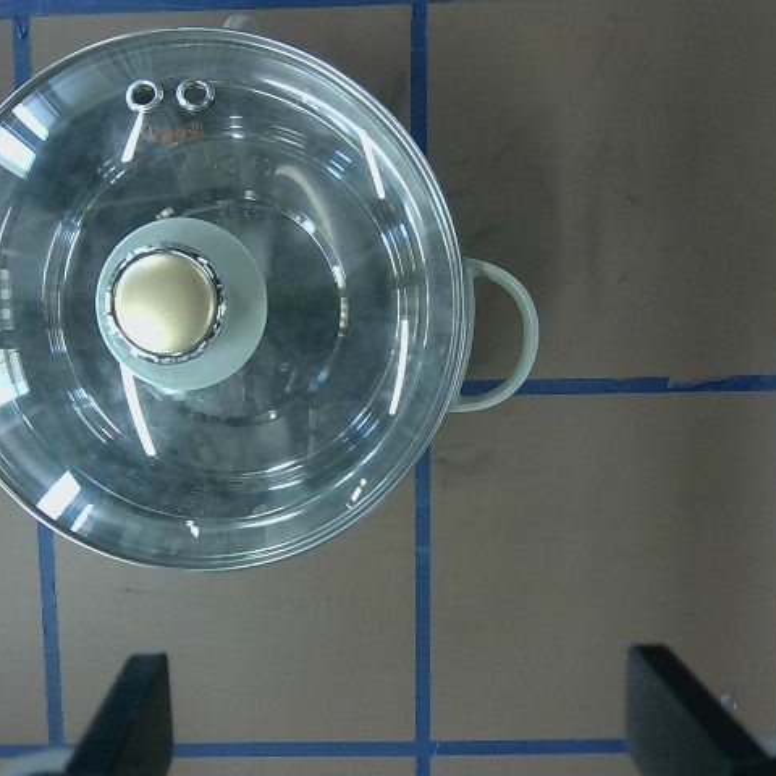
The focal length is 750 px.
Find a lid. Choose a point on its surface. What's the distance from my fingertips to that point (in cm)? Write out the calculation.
Where the fingertips would meet: at (393, 664), depth ≈ 16.0 cm
Lid: at (196, 293), depth ≈ 27.2 cm
Ahead = object depth − fingertip depth = 27.2 − 16.0 = 11.2 cm
Right of the fingertips ≈ -6.4 cm
Down from the fingertips ≈ -9.3 cm
Total distance = √(ahead² + right² + down²) = √(11.2² + (-6.4)² + (-9.3)²) = 15.9 cm
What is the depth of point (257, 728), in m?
0.494
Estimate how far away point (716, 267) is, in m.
0.459
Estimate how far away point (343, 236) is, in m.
0.366
